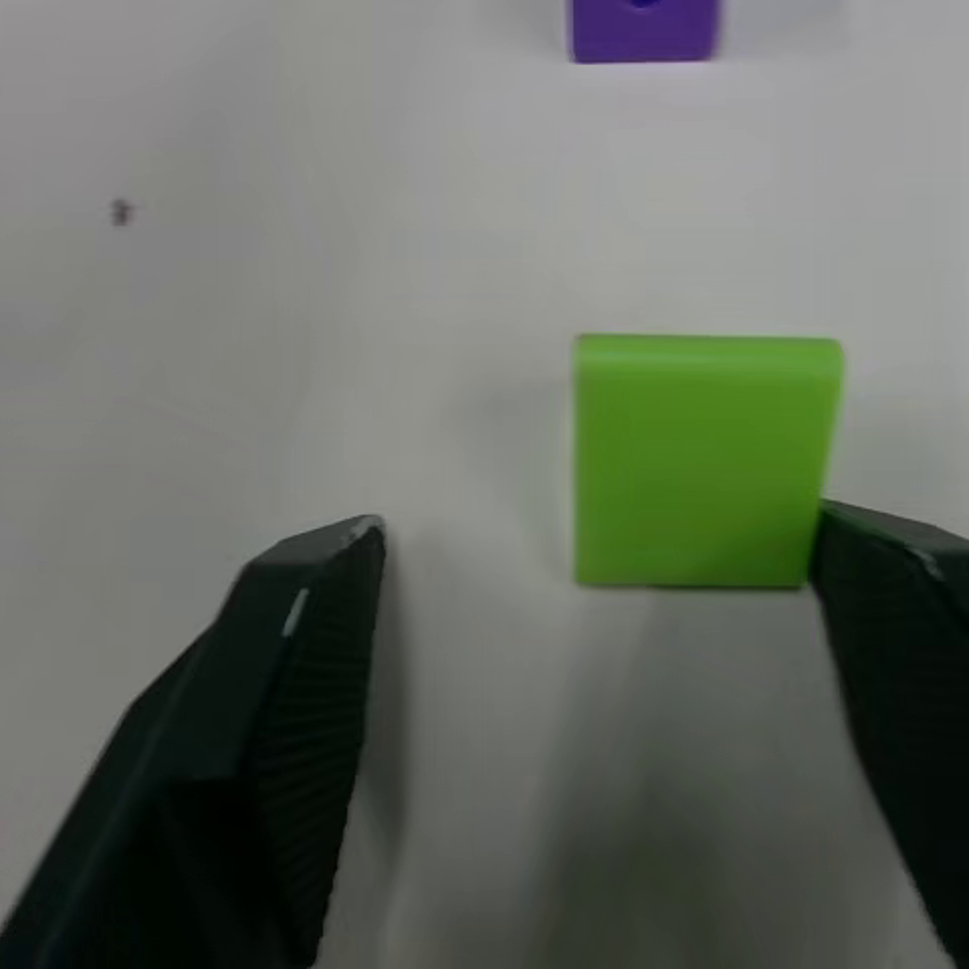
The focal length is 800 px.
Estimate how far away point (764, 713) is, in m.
0.089
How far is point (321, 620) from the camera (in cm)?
8.2
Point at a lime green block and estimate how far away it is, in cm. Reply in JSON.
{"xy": [705, 461], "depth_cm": 9.1}
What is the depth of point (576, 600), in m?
0.098
